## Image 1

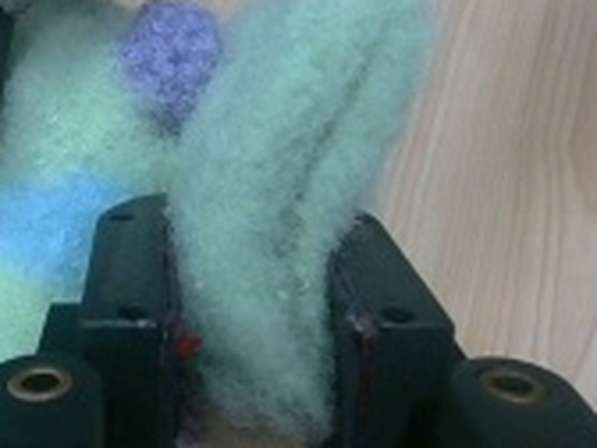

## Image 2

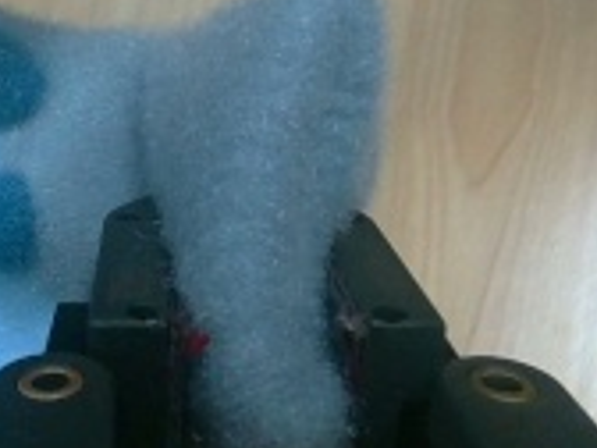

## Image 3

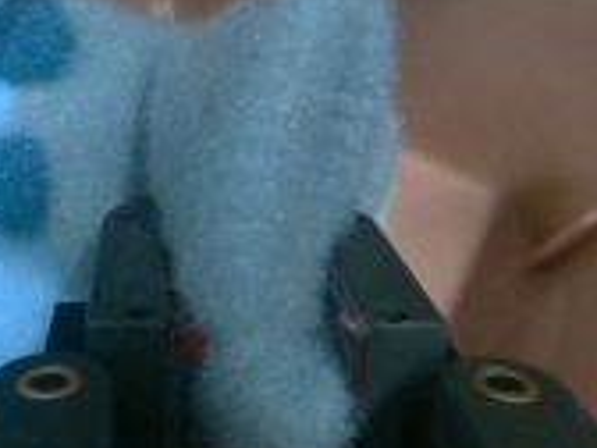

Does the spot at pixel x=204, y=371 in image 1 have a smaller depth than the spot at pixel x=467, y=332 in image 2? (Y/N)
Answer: Y
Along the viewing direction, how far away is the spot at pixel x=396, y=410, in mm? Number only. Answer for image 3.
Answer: 80
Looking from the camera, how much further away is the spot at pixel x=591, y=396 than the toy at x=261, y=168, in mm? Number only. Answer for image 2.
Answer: 125
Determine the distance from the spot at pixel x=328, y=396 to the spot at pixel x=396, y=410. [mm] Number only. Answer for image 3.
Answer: 7
